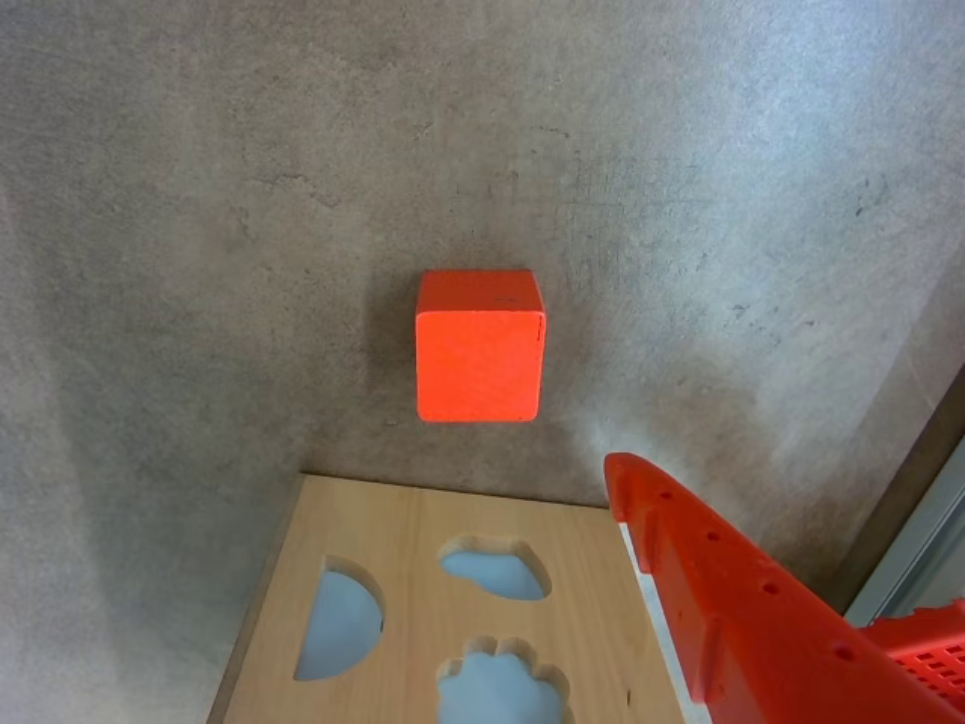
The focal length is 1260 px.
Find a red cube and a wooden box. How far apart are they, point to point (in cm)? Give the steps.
Red cube: pixel (481, 346), depth ≈ 25.4 cm
Wooden box: pixel (409, 530), depth ≈ 31.6 cm
Difference across the image ≈ 5.0 cm
Depth difference = 31.6 - 25.4 = 6.2 cm
Straight-line distance = √(difference across the image² + depth difference²) = √(5.0² + 6.2²) = 8.0 cm
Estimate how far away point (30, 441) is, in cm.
27.8
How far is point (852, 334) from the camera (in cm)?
36.4
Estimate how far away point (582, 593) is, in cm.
31.8
